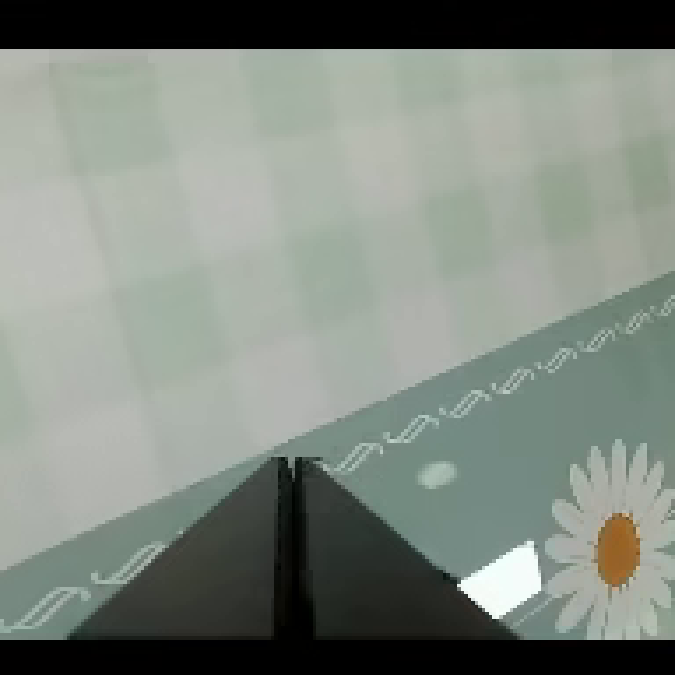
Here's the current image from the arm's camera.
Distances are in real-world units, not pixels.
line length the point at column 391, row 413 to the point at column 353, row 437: 0.024 m
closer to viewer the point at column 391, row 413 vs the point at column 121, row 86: the point at column 121, row 86
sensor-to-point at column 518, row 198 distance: 0.426 m
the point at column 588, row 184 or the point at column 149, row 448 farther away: the point at column 588, row 184
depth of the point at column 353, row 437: 0.360 m
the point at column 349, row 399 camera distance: 0.359 m
